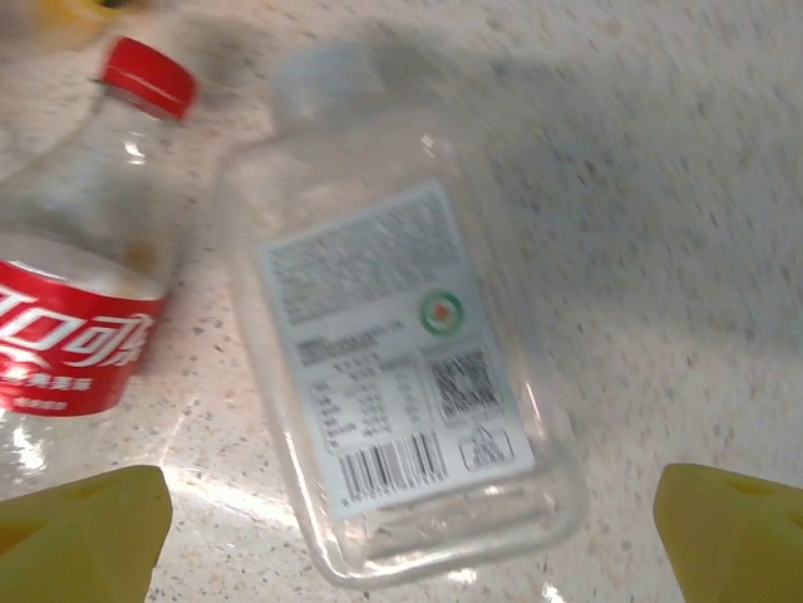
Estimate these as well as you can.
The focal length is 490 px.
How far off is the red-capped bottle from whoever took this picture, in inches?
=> ~6.5in.
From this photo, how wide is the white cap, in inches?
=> ~1.0in.
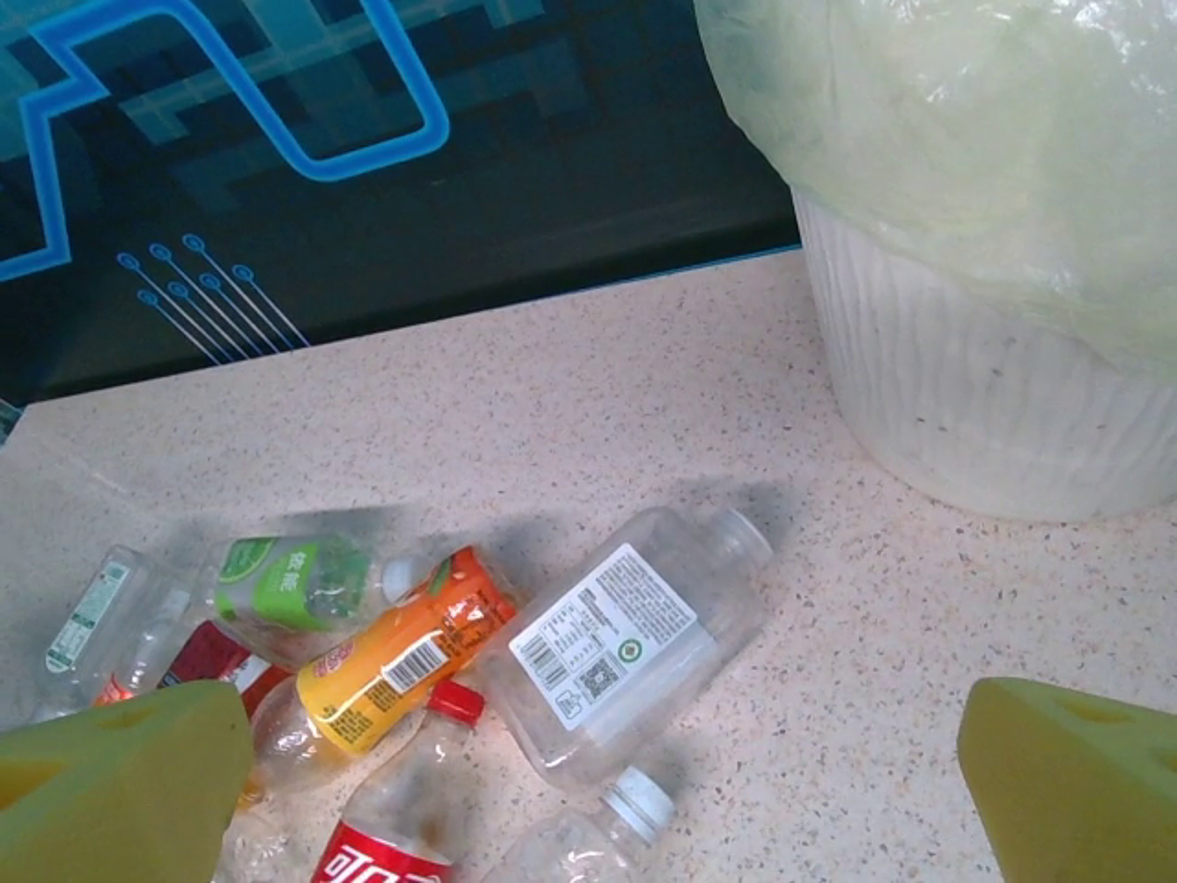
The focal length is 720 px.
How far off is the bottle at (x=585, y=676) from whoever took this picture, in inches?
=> ~14.1in.
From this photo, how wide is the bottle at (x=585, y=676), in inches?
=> ~3.5in.
